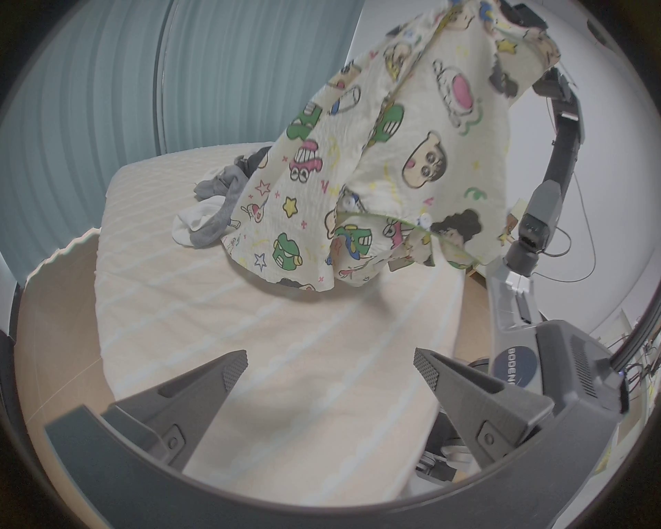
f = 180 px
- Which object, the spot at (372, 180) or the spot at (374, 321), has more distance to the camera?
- The spot at (374, 321) is the more distant one.
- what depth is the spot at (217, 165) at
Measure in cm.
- I'd estimate 62.6 centimetres.
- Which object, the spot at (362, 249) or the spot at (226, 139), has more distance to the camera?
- The spot at (226, 139) lies farther out.
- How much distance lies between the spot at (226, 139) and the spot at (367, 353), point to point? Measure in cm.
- Straight line: 163.8 centimetres.
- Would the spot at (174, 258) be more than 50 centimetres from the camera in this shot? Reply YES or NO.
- NO.
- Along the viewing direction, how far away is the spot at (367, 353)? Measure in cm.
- The depth is 23.8 centimetres.
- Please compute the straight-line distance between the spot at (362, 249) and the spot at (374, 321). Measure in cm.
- About 14.4 centimetres, straight-line.
